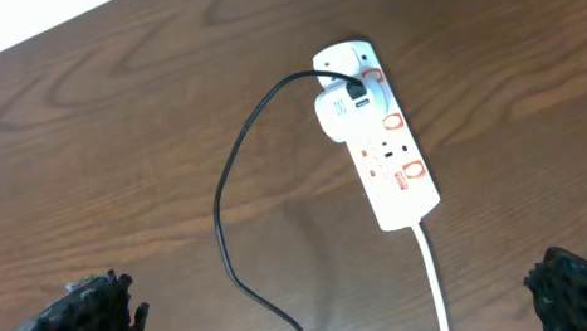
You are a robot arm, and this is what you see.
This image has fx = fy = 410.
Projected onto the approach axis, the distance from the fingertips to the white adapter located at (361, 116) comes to 0.297 m.
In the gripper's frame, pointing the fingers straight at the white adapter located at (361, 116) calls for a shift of 0.041 m to the right and 0.064 m down.
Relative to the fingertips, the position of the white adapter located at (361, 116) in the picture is higher.
